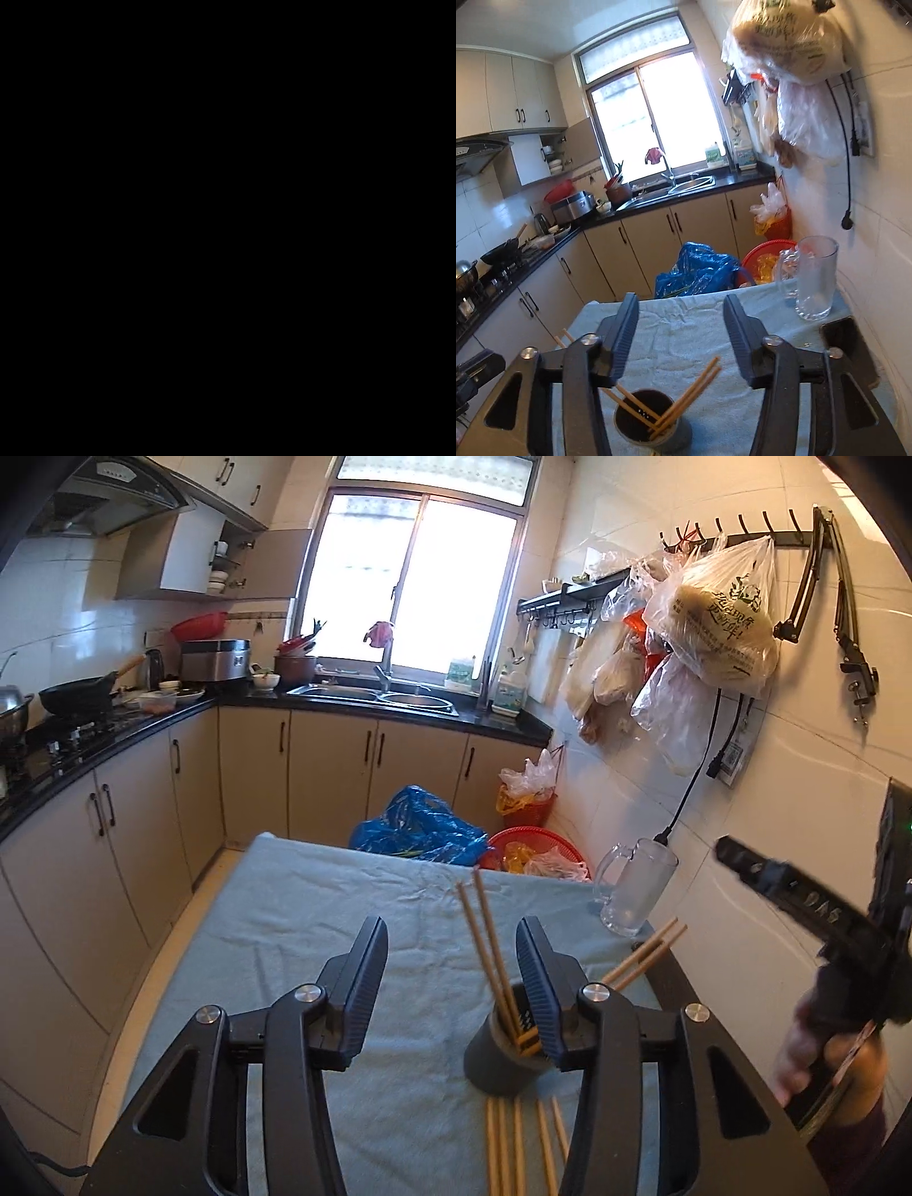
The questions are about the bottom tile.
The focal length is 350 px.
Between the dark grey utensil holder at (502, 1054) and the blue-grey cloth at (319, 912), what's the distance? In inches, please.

11.8 inches

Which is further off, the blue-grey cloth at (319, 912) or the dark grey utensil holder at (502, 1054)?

The blue-grey cloth

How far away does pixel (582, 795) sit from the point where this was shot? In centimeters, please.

110.7 centimeters

